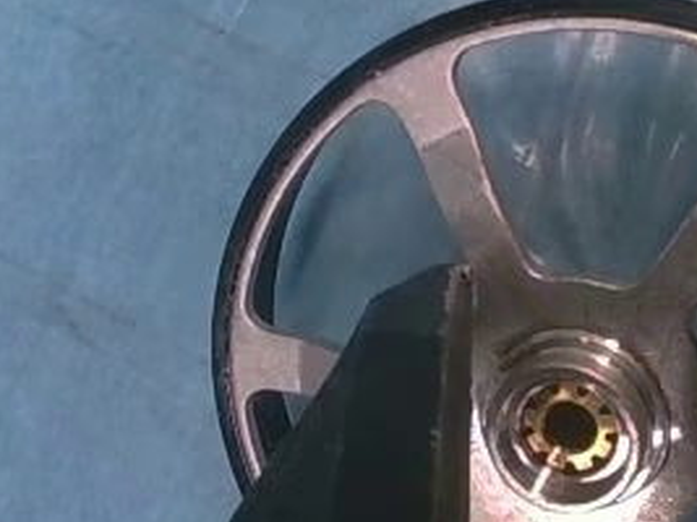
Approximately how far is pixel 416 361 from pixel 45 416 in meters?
0.081

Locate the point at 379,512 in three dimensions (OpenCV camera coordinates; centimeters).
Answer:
(0.2, 1.6, 6.8)

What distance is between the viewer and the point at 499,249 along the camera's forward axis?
114 mm

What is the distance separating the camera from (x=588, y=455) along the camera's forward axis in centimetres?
10.5

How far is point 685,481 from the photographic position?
4.04 inches

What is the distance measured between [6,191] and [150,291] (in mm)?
25

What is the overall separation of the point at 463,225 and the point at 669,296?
0.082 feet

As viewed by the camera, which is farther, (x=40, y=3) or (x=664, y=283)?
(x=40, y=3)

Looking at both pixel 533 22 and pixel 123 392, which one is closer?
pixel 533 22

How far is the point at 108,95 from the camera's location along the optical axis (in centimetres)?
14.1

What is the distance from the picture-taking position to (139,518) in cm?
14.2

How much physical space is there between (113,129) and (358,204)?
36 millimetres

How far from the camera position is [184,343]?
0.138 meters

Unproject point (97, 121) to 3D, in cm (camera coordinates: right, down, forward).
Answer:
(-3.3, -1.9, 14.2)

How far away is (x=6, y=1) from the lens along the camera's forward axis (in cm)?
14.6

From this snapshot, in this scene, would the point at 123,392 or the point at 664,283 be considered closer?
the point at 664,283

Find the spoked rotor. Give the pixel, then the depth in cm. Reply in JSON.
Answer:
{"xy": [606, 371], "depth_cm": 10.6}

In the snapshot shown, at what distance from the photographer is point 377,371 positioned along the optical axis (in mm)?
80
